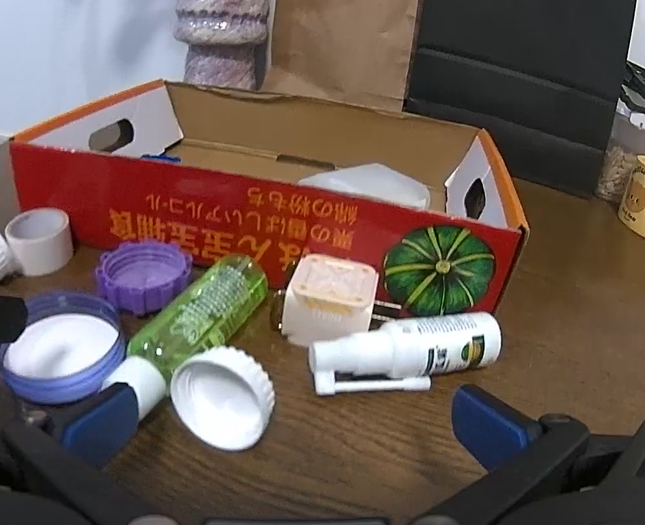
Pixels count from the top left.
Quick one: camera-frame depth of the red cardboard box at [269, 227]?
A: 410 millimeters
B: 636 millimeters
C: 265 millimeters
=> C: 265 millimeters
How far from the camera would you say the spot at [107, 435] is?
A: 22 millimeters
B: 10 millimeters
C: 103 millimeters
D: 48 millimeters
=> C: 103 millimeters
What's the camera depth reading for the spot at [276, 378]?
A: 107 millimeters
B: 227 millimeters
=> B: 227 millimeters
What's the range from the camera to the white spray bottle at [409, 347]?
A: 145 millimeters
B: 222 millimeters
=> B: 222 millimeters
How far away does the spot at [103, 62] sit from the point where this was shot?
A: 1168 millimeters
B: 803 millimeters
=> B: 803 millimeters
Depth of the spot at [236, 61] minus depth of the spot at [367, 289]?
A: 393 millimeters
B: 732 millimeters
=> A: 393 millimeters
